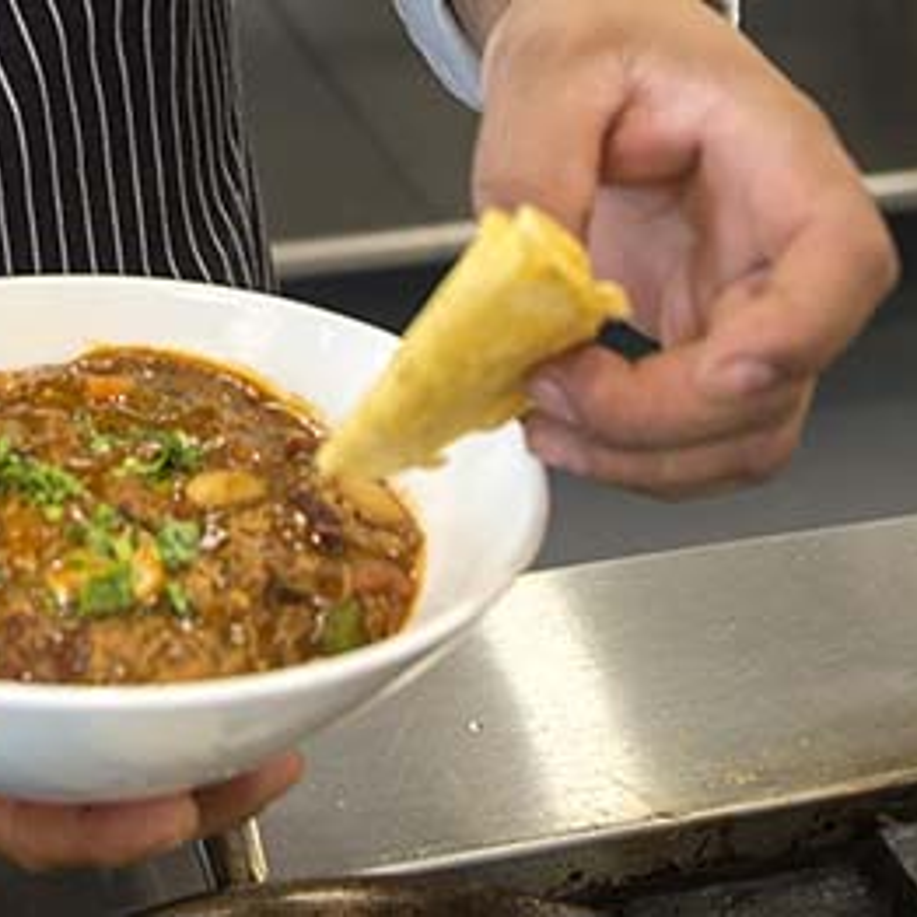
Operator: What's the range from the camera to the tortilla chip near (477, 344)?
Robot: Around 0.980 metres.
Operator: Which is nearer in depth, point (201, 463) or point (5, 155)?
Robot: Point (201, 463).
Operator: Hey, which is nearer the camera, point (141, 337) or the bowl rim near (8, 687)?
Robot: The bowl rim near (8, 687).
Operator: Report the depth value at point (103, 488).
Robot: Around 1.061 metres.
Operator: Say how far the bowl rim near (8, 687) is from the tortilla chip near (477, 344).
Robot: Around 0.151 metres.
